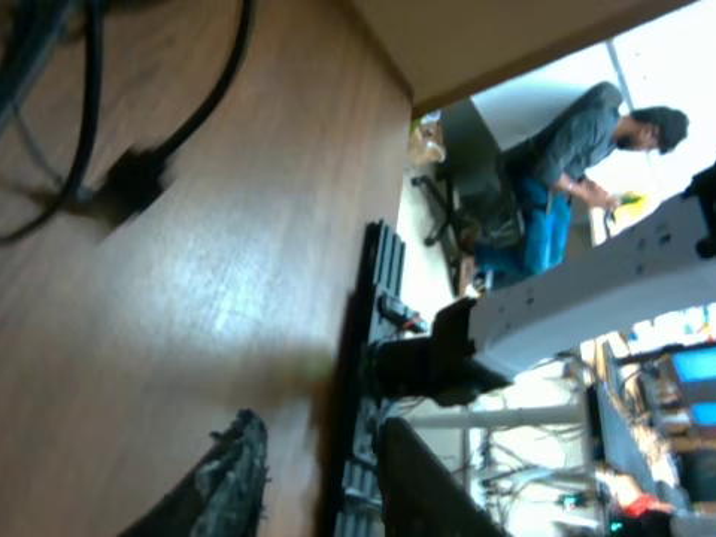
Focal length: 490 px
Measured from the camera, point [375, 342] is 53 cm away.
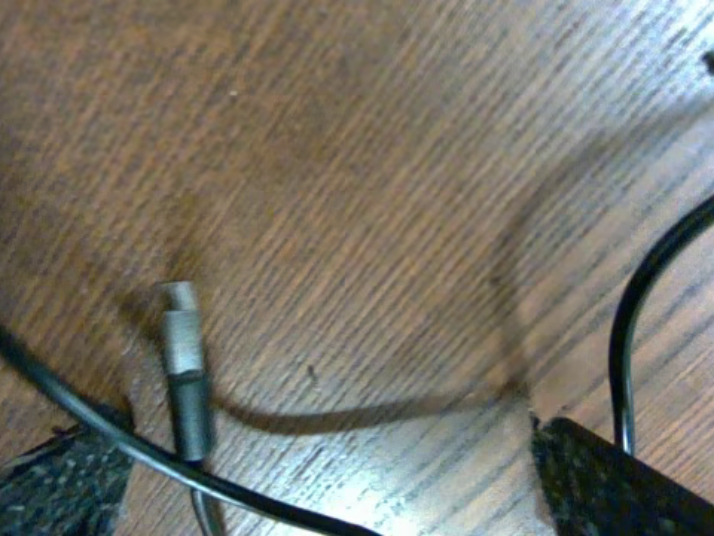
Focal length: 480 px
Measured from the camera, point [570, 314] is 10 cm away.
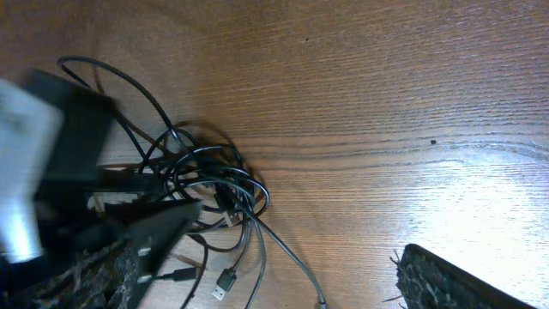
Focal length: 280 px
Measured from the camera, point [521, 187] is 19 cm away.
